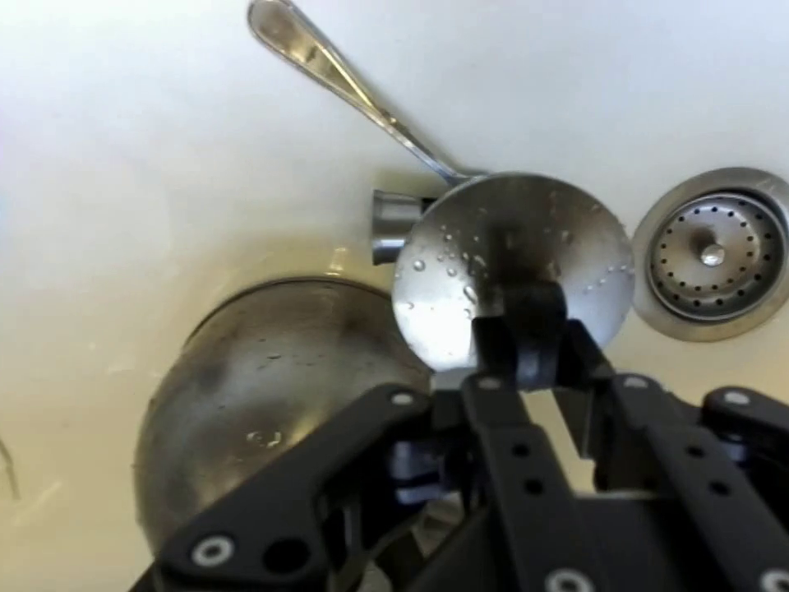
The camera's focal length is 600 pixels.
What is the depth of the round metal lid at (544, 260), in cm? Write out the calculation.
Physical size ≈ 7.5 cm
Opposite edges: (393, 284), (630, 247)
Size in pixels = √((630 − 393)² + (284 − 247)²) = 240 px
Depth = focal length × physical size / size in pixels = 600 × 7.5 / 240 = 18.8 cm
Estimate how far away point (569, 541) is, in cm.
7.5
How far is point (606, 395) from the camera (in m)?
0.125
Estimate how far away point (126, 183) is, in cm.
33.8
